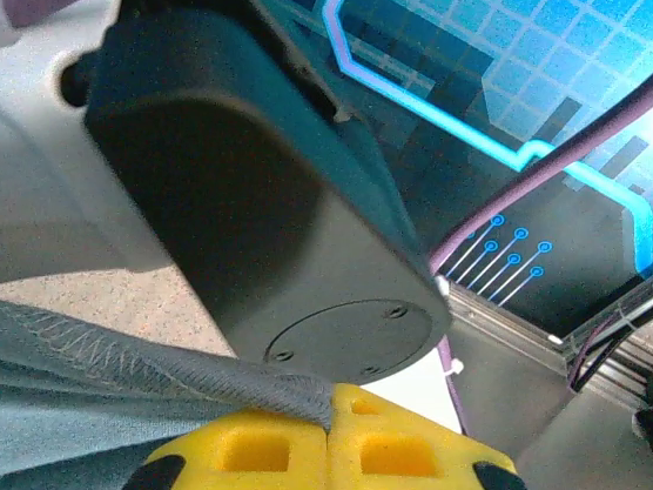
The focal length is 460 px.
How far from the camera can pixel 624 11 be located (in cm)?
42.7

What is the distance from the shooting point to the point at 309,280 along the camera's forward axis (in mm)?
96

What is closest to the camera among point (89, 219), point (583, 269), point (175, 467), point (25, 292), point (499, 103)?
point (175, 467)

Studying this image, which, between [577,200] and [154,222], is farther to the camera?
[577,200]

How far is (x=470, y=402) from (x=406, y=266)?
51.1 centimetres

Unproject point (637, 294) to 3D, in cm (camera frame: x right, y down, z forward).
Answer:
(39.7, 6.3, 58.3)

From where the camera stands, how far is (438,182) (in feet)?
1.93

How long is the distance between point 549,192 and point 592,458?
32.9cm

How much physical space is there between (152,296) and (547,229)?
481 mm

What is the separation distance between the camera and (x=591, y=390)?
635mm

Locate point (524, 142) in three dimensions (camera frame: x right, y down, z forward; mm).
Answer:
(228, -118, 527)

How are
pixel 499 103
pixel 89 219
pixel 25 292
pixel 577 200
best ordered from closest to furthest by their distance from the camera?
pixel 89 219 < pixel 25 292 < pixel 499 103 < pixel 577 200

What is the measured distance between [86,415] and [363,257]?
0.06 metres

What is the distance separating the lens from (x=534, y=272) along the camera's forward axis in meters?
0.62

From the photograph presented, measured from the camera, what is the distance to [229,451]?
0.07m

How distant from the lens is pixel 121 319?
1.458 ft

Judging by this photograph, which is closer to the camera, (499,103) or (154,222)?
(154,222)

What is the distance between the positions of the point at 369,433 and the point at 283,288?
36 mm

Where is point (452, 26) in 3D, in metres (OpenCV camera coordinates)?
(0.133, -0.230, 0.478)

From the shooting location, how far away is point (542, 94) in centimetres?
49.2

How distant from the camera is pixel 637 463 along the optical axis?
0.58m

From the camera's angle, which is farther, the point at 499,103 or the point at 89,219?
the point at 499,103

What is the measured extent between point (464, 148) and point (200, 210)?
0.52m
